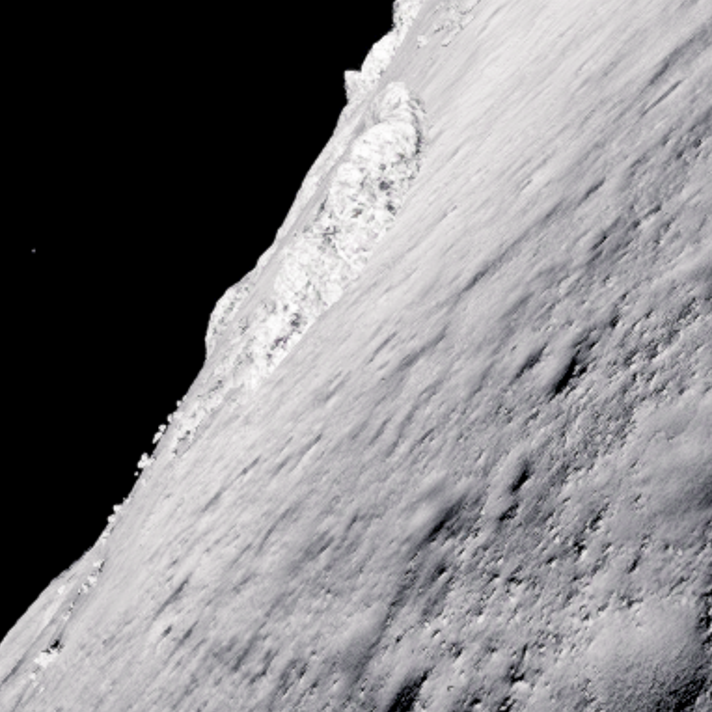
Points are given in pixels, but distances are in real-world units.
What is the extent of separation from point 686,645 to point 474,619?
91.5 inches

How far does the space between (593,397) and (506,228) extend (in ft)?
24.4

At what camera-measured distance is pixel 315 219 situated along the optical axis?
74.3ft

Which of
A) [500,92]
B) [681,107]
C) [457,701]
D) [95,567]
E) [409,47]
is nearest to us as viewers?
[457,701]

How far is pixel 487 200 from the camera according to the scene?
15.0m

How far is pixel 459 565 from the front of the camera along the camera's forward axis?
6344 mm

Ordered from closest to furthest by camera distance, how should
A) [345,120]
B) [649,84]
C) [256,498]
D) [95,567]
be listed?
1. [649,84]
2. [256,498]
3. [95,567]
4. [345,120]

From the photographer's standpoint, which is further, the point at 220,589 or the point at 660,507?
the point at 220,589

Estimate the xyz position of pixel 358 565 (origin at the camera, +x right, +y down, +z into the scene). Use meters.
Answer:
(0.11, 2.83, 8.57)

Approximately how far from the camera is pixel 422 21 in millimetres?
37572

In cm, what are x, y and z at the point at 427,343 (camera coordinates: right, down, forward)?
(154, -28, 1227)

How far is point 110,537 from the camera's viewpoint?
99.9 ft

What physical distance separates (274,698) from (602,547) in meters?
5.53

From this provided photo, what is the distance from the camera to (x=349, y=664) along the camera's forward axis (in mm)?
7151

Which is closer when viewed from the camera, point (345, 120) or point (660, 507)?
point (660, 507)

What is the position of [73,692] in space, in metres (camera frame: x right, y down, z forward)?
(-7.81, 9.49, 19.61)

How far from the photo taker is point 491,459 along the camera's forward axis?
23.4 ft

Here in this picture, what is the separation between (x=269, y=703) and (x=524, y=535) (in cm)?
470

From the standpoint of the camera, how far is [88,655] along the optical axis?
2077 centimetres

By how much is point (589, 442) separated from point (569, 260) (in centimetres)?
411

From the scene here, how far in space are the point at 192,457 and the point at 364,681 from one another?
18.9 meters

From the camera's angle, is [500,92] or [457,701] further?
[500,92]

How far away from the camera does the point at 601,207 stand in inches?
359
